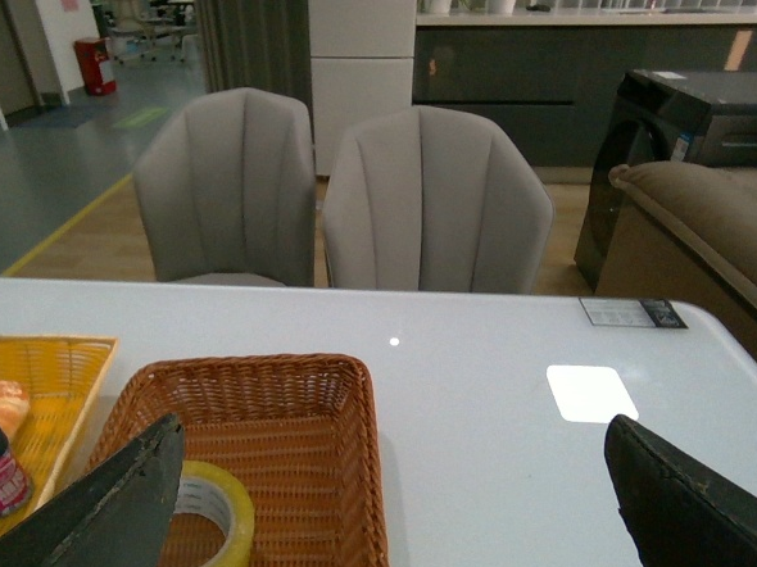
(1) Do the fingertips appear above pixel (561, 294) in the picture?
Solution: No.
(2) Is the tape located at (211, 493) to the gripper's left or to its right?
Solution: Left!
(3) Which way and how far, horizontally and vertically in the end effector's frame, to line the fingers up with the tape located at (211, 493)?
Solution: Left 0.124 m, down 0.266 m.
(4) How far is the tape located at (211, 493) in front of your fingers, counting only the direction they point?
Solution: Roughly 0.211 m.
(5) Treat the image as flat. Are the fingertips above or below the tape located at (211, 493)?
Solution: Above.
